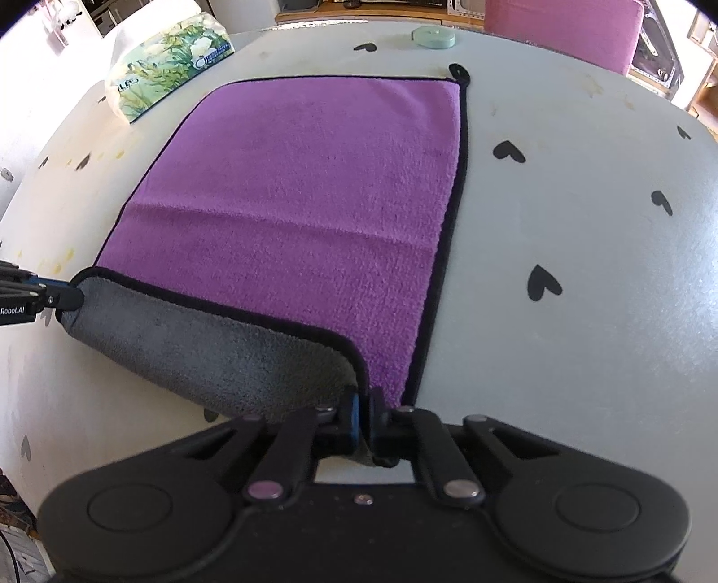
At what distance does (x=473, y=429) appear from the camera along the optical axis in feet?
0.28

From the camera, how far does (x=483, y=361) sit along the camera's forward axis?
0.18 meters

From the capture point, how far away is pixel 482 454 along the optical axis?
0.07 m

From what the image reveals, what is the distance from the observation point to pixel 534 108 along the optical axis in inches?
9.55

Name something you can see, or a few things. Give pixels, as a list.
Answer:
- pink chair [560, 27]

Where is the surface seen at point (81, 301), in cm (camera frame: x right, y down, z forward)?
(-21.1, -0.7, 18.1)

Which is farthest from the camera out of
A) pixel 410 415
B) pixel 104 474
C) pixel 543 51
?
pixel 543 51

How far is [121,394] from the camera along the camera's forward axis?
0.19 m

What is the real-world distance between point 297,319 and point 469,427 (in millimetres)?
129

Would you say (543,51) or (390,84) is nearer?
(390,84)

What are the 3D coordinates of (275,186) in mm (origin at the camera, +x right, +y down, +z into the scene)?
(-67, -92, 228)

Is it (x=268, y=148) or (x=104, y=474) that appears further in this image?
(x=268, y=148)

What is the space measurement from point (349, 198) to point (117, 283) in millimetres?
178

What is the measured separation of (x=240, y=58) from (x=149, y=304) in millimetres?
365

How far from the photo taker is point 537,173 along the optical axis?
0.22 metres

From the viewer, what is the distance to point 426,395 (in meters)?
0.17

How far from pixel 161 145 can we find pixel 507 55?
40.3 centimetres

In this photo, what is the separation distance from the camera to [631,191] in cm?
20.5
